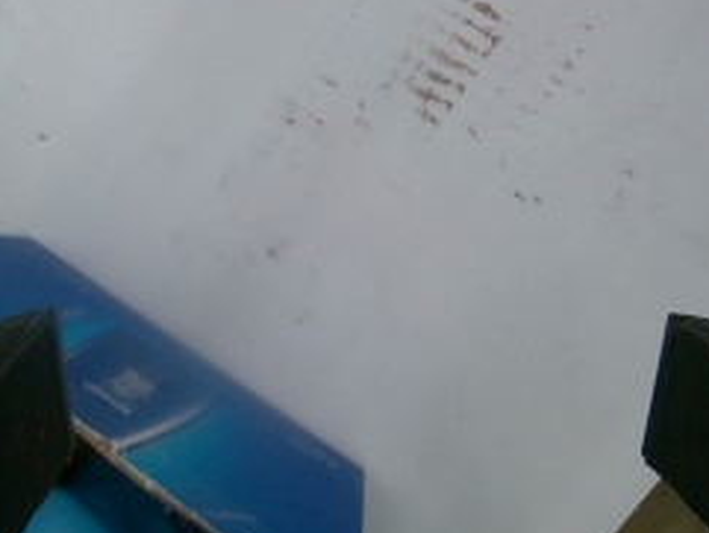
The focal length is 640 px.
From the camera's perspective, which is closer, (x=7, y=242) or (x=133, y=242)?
(x=7, y=242)

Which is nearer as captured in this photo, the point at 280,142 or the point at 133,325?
the point at 133,325

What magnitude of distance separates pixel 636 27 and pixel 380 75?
5.59 inches

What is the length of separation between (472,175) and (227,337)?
17.0 centimetres

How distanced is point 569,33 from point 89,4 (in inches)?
10.85

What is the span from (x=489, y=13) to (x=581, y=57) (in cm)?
5.6

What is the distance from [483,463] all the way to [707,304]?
155mm

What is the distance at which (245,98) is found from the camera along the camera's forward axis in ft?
1.217

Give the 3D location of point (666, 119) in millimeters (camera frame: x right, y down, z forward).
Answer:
(171, -81, 375)

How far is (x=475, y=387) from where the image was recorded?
381mm

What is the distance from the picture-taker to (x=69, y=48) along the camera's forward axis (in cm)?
36.8

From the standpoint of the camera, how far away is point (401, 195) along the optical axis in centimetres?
37.5

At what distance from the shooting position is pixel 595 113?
0.375 meters

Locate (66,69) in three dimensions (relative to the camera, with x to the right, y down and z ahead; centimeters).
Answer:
(-17.2, -11.7, 36.9)

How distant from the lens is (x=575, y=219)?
14.85 inches

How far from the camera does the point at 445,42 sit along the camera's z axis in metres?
0.372

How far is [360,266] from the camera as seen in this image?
1.235 ft

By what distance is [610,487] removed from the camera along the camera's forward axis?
38.6 centimetres

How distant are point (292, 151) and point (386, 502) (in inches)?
8.51

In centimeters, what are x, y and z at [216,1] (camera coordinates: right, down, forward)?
(-8.1, -15.3, 36.9)
